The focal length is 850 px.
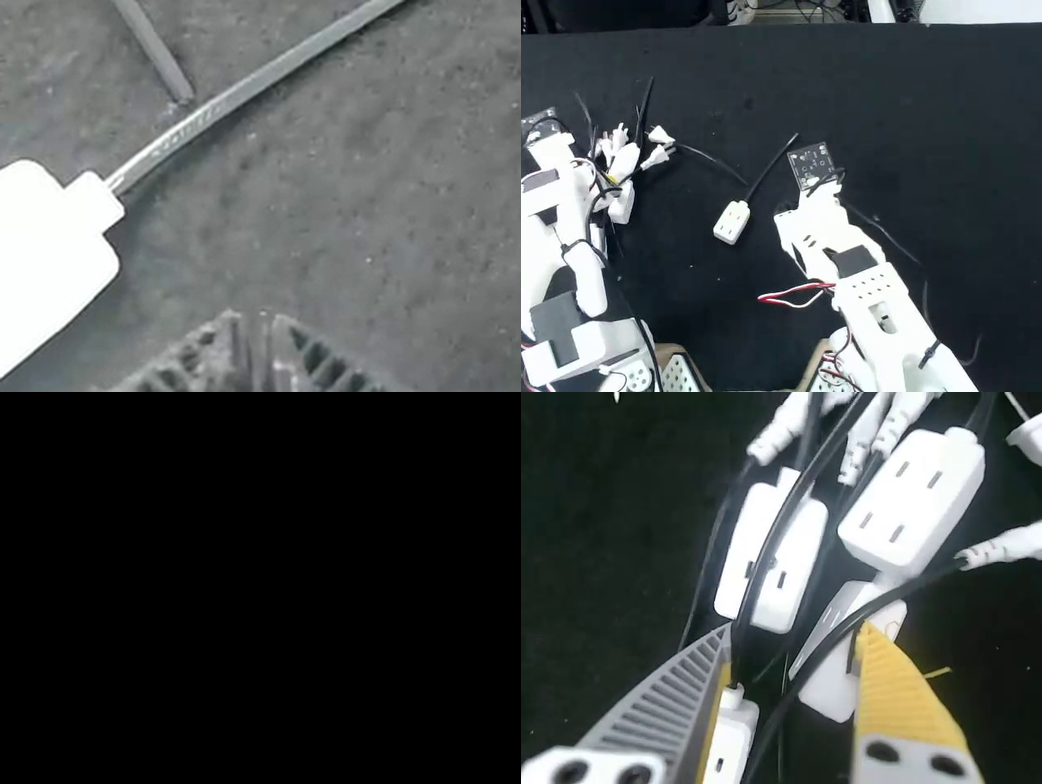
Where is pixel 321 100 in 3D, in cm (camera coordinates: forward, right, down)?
(19.2, 1.4, -2.2)

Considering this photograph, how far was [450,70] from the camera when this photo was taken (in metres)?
0.191

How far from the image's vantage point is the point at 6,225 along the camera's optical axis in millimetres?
178

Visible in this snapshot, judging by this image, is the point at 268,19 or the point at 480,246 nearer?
the point at 480,246

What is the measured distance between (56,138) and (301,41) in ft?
0.194

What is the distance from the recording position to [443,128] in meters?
0.187

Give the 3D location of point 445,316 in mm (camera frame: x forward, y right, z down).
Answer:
(175, 38, 25)

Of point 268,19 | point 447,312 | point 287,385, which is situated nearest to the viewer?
point 287,385

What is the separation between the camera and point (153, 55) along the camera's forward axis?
0.194 meters

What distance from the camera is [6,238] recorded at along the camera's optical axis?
0.177 metres

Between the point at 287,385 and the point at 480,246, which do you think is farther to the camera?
the point at 480,246

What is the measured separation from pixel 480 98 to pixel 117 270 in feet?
0.290

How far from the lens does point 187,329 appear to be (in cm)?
17.9

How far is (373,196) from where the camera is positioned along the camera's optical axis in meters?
0.184

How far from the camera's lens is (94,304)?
0.182m

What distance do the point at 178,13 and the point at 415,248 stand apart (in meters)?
0.078

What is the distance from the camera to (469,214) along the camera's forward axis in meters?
0.181

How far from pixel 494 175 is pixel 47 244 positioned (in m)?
0.096

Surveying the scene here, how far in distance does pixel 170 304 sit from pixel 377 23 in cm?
8.0

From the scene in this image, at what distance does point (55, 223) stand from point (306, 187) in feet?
0.175

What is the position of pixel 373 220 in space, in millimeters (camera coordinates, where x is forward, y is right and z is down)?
(182, 24, 5)

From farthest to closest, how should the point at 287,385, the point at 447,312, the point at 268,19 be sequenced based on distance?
1. the point at 268,19
2. the point at 447,312
3. the point at 287,385
